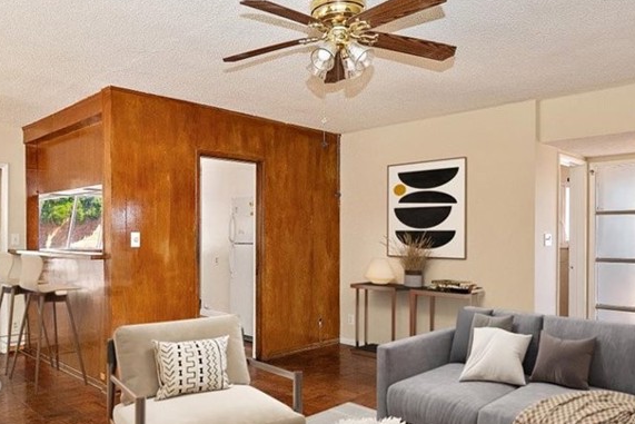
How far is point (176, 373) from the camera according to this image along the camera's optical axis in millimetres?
2752

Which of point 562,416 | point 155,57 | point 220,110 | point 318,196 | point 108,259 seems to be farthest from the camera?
point 318,196

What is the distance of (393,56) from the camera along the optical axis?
11.6 feet

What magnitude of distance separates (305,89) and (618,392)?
9.93 feet

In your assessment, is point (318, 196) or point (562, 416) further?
point (318, 196)

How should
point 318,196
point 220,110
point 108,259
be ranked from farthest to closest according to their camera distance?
point 318,196 > point 220,110 > point 108,259

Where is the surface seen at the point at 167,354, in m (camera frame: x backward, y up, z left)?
(-2.78, -0.77, 0.81)

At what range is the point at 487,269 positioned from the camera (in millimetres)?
5045

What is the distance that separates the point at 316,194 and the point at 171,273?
6.69 feet

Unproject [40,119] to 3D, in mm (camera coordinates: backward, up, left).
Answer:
(-5216, 905, 2758)

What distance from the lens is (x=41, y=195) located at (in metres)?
5.47

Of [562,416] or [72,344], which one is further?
[72,344]

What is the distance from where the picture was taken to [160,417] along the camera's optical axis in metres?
2.43

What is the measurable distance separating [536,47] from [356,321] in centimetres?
348

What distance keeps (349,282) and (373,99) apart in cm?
229

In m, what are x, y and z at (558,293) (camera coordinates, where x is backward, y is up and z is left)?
(-5.54, -0.85, -2.46)

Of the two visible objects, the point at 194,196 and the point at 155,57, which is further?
the point at 194,196

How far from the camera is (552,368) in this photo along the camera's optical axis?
313 cm

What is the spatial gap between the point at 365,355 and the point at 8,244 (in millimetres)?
3915

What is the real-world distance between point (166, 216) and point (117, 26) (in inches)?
74.7

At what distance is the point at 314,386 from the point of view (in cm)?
438

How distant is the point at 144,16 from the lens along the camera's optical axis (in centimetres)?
284

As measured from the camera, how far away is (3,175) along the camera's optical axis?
544 centimetres
